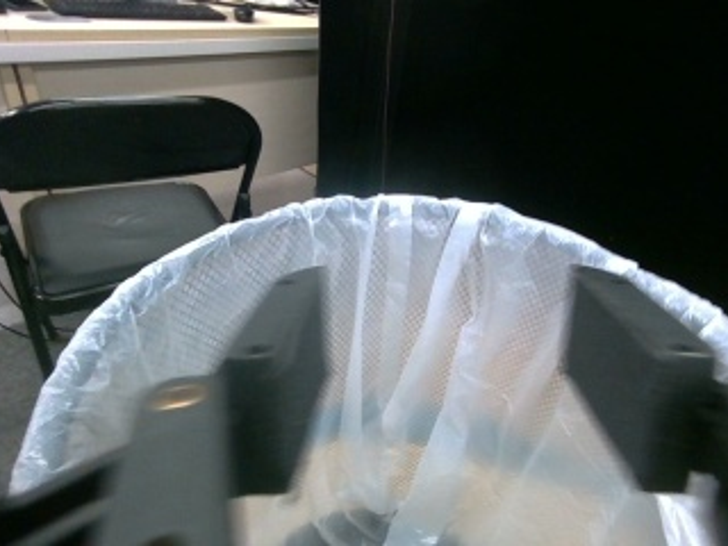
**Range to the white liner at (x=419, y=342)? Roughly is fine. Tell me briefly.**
The depth is 26 centimetres.

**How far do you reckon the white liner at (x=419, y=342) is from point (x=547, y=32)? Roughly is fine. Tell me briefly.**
I get 99 centimetres.

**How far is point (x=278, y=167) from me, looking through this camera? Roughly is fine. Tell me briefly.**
Point (x=278, y=167) sits about 194 centimetres away.

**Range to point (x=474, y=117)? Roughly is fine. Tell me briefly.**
115 centimetres from the camera.

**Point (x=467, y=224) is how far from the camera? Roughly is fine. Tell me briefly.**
Maybe 24 centimetres.

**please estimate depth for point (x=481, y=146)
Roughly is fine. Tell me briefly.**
Depth: 116 centimetres.

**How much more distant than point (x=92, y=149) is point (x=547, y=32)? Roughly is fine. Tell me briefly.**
Roughly 18 centimetres.

